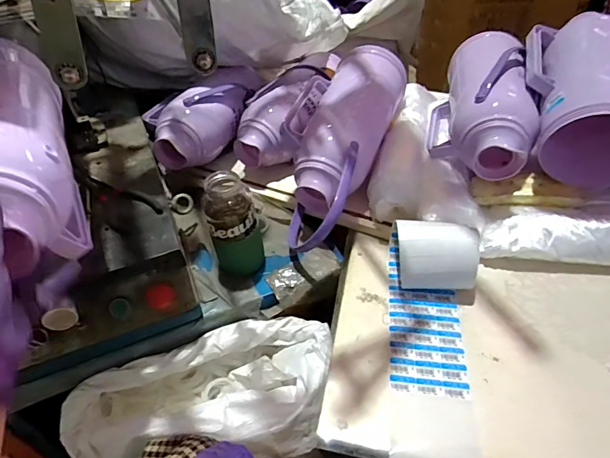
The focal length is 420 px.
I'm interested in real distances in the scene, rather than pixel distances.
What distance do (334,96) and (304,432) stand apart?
23.57 inches

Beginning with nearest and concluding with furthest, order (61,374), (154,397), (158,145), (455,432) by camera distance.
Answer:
(455,432), (61,374), (154,397), (158,145)

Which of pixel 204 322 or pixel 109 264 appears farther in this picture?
pixel 204 322

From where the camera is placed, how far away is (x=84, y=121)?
78.0 cm

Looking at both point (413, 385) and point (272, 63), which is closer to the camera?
point (413, 385)

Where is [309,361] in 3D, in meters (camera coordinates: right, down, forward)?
(0.007, 0.213, 0.679)

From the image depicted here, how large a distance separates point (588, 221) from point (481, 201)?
0.189 meters

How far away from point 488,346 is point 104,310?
0.586m

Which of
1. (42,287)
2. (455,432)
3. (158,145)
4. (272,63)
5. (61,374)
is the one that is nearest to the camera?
(42,287)

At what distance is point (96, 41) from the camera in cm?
96.1

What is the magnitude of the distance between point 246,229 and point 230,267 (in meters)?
0.102

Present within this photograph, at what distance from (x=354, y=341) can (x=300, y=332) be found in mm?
133

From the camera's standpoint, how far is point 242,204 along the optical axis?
2.246 ft

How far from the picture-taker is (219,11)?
85.9 cm

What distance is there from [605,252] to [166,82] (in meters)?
1.030

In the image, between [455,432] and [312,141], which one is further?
[312,141]

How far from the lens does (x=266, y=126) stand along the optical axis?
34.61 inches

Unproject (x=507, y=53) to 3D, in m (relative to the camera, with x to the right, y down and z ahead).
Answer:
(0.368, -0.319, 0.777)

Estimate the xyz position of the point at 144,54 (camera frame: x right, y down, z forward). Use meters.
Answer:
(-0.367, -0.399, 0.956)

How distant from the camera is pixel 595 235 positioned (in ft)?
2.548

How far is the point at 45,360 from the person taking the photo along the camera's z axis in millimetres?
623

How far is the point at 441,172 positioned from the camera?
0.818 m

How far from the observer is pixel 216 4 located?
84.6 centimetres
